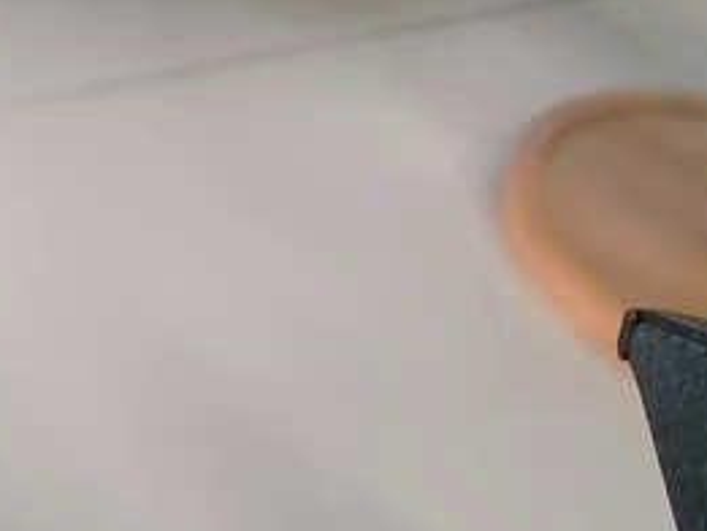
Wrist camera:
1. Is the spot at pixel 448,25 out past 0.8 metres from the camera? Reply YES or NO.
NO
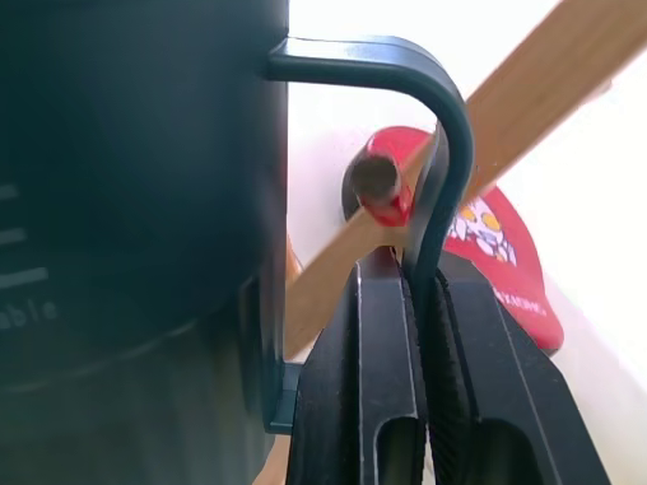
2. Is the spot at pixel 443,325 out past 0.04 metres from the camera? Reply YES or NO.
YES
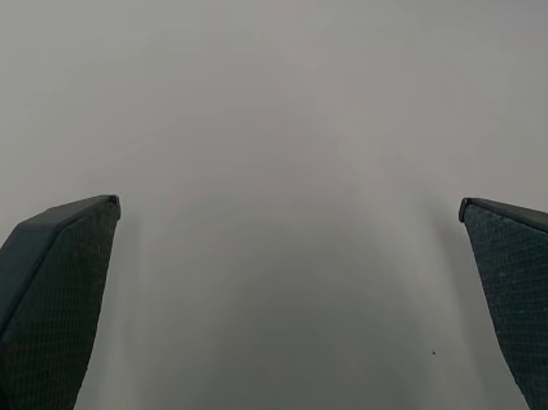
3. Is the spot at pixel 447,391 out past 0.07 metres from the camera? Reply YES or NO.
YES
